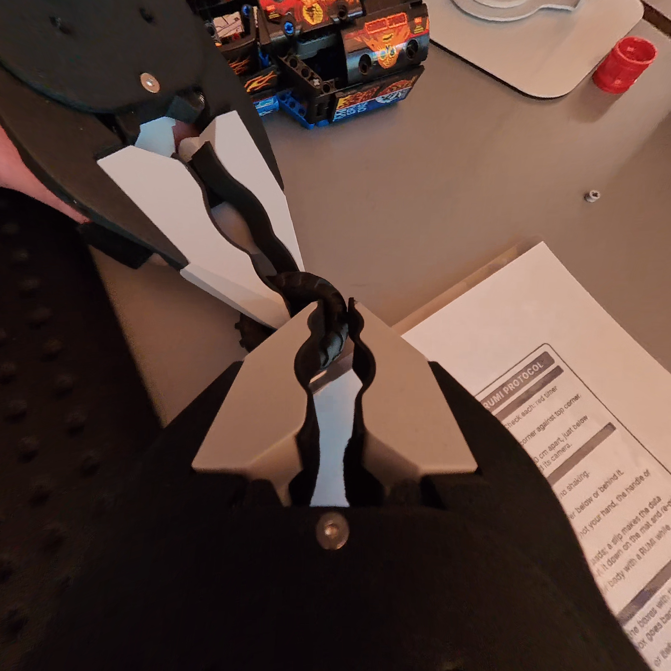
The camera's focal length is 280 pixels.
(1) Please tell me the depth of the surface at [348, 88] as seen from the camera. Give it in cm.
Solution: 18.4 cm
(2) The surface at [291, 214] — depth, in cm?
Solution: 19.9 cm
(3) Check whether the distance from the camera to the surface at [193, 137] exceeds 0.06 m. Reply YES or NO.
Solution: YES
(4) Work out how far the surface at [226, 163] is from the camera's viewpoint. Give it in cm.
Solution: 12.6 cm
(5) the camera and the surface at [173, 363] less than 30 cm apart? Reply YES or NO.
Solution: YES
